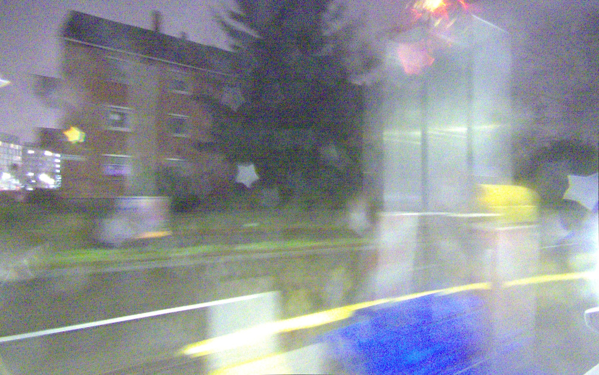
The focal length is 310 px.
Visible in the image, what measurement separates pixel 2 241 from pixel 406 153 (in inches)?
383

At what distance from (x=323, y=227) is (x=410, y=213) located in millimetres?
8384

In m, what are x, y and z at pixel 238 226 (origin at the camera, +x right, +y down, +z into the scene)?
(-2.18, 1.21, 10.53)

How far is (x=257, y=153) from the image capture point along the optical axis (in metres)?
13.4

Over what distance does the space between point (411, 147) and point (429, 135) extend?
9.6 inches

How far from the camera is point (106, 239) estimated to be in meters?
8.54

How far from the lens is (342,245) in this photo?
8.22 m

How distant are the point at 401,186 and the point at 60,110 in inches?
794

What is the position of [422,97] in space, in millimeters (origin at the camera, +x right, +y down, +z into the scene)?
(1222, -903, 3113)

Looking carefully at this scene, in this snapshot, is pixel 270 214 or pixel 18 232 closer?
pixel 18 232

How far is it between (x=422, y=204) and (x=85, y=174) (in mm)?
19747

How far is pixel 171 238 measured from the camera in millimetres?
9240

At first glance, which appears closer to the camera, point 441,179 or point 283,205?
point 441,179

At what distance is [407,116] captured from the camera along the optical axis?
3.26 metres

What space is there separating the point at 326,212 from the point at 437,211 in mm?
9597

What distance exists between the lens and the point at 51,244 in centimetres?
761

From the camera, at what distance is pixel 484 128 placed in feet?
8.50

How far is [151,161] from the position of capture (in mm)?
19190

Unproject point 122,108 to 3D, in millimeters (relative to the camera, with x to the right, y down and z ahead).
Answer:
(-10790, -4682, 18494)

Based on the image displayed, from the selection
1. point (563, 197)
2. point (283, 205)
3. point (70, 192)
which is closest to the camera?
point (283, 205)

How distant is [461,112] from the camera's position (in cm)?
276

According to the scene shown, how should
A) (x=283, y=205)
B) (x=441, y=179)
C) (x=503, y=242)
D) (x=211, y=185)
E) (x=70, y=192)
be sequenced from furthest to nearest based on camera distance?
(x=211, y=185), (x=70, y=192), (x=283, y=205), (x=441, y=179), (x=503, y=242)

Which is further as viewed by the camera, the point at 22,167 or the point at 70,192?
the point at 22,167
